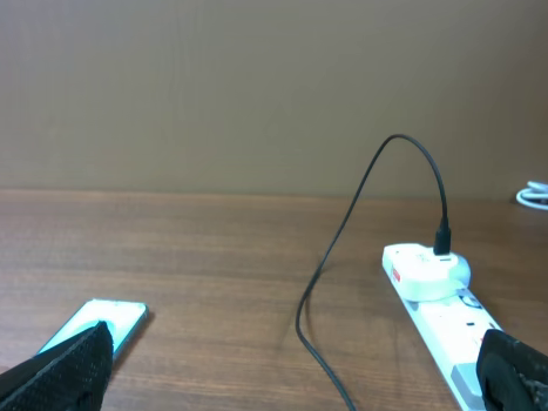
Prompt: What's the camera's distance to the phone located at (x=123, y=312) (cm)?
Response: 37.7 cm

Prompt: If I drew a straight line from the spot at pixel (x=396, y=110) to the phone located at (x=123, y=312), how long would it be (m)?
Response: 0.465 m

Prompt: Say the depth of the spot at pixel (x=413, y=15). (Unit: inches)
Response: 20.5 in

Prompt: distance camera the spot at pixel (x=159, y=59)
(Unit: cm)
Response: 59.1 cm

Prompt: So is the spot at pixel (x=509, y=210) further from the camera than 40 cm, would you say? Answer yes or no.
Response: yes

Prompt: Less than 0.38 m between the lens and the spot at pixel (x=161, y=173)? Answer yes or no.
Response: no

